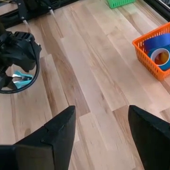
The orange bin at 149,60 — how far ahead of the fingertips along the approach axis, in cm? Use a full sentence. Measured along the approach axis, the fingertips are short of the orange bin at 149,60 by 23.8 cm.
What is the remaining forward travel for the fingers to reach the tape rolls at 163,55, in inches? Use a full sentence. In the gripper's forward direction, the gap from the tips to the tape rolls at 163,55 measures 10.0 in.
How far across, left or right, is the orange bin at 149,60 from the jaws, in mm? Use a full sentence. The left-right offset of the orange bin at 149,60 with respect to the end effector is 120 mm to the right.
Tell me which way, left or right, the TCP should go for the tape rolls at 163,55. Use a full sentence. The lateral correction needed for the tape rolls at 163,55 is to the right.
